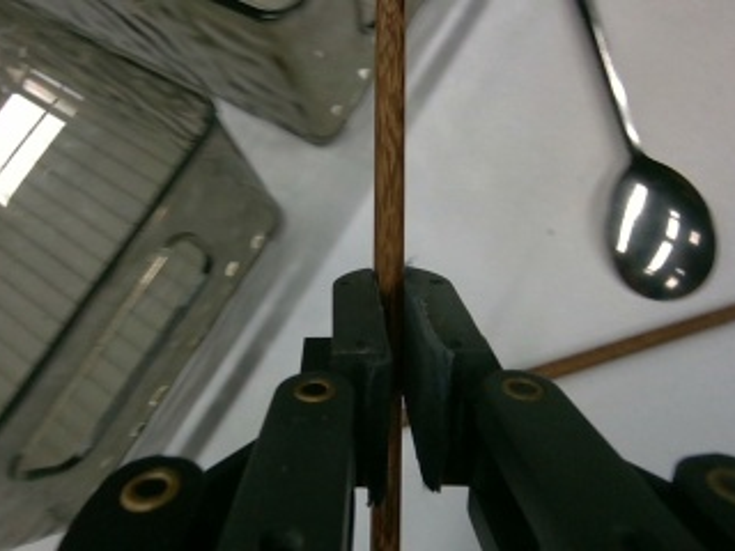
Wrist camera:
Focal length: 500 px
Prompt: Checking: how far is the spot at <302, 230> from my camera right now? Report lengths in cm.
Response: 20.6

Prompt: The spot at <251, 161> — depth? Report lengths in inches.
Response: 8.6

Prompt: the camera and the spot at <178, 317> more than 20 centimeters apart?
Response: Nope

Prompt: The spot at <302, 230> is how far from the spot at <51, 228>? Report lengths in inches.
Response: 4.6

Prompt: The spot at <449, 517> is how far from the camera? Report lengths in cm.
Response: 17.1

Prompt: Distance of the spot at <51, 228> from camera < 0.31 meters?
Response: Yep

